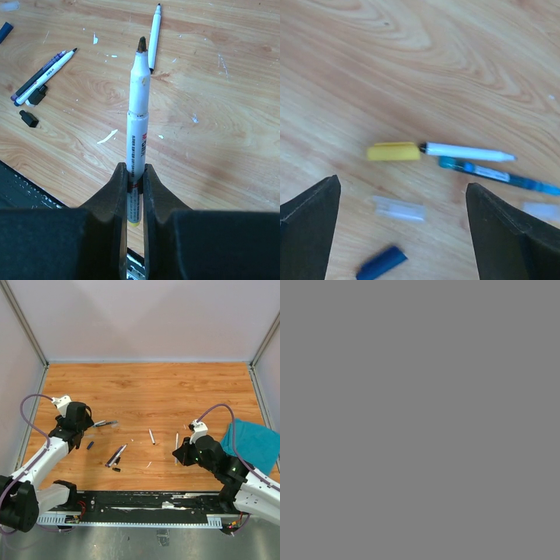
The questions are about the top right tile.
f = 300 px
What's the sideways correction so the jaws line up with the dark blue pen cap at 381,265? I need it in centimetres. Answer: 1.6 to the left
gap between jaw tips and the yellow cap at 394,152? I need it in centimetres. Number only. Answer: 8.8
